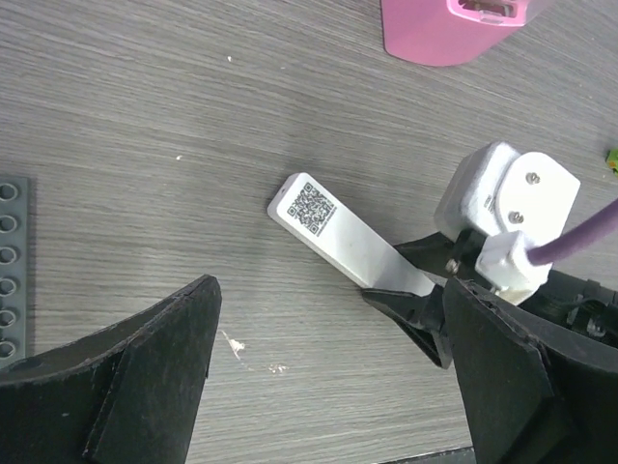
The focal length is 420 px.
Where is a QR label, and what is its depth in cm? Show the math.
Pixel: (311, 210)
Edge pixels: (296, 198), (328, 220)
Apparent size = sqrt((328 - 296)^2 + (220 - 198)^2) = 39 px
Physical size ≈ 2.6 cm
Depth = focal length * physical size / apparent size = 420 * 2.6 / 39 = 28.0 cm
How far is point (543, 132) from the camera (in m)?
0.422
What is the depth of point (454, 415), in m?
0.380
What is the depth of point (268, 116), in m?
0.283
